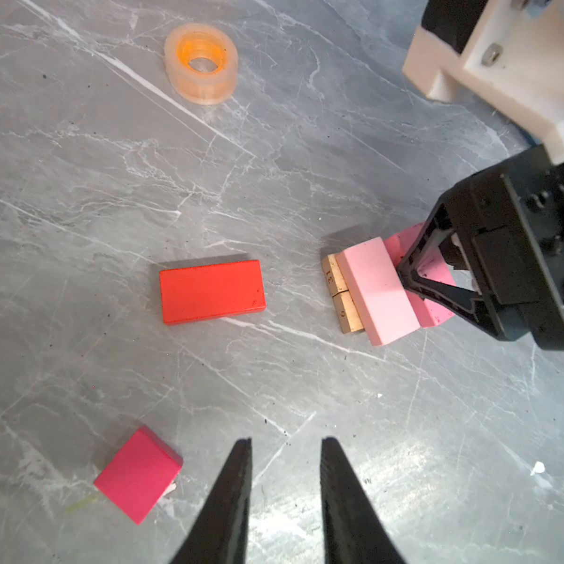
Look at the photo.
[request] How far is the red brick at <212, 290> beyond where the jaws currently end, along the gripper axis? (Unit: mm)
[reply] 106
